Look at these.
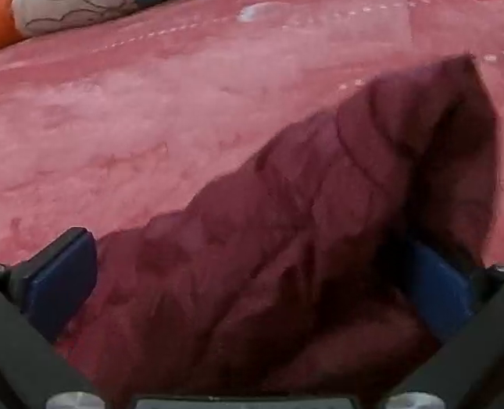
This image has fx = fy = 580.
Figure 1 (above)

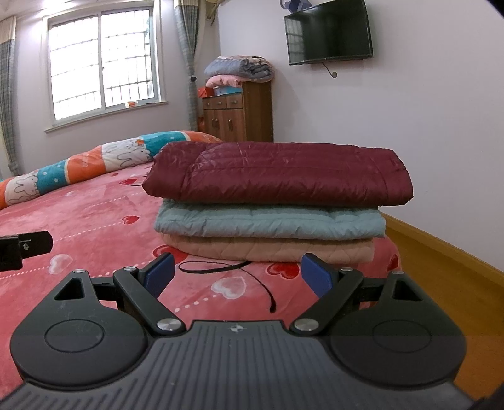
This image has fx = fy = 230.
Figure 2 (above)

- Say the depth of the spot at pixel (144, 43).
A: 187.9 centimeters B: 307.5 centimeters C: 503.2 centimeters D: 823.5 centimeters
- A
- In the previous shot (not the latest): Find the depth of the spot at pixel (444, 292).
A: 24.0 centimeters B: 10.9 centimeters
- B
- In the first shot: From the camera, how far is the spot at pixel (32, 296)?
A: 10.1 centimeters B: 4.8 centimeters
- A
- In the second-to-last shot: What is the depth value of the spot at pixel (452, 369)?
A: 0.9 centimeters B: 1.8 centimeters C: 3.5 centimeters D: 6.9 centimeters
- D
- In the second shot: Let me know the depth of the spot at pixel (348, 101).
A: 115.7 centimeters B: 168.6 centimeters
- A
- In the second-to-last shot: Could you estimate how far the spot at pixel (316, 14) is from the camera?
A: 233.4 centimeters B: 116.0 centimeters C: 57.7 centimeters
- C
